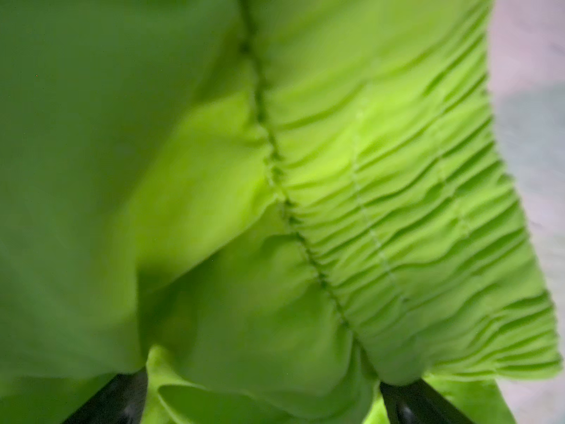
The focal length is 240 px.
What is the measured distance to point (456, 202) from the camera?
72mm

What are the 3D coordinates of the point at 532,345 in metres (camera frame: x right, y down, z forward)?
(0.079, 0.040, 0.081)

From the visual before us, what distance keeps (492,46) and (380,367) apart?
0.297ft

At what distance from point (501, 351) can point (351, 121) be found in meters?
0.09

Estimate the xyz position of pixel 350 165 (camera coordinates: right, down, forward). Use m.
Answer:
(0.017, -0.011, 0.066)

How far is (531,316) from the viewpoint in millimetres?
80

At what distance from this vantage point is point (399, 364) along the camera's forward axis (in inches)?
3.06

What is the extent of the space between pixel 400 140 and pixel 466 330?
59mm

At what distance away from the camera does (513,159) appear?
0.268ft

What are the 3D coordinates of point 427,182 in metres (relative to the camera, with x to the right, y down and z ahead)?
(0.039, -0.007, 0.070)

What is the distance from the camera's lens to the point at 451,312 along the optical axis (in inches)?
3.01

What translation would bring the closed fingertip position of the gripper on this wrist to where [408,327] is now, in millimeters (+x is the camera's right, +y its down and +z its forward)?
(48, -24, -13)

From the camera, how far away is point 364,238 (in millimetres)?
72

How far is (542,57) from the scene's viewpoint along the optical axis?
74mm

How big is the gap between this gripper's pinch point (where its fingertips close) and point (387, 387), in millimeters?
46

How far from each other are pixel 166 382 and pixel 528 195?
0.14 meters

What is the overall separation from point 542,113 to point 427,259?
0.05 metres

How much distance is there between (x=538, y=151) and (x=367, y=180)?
0.194 feet

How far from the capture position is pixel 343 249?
0.242ft

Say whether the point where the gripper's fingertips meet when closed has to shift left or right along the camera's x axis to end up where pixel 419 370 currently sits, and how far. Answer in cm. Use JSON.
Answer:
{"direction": "right", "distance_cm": 5.3}

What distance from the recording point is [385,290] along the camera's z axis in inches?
2.96
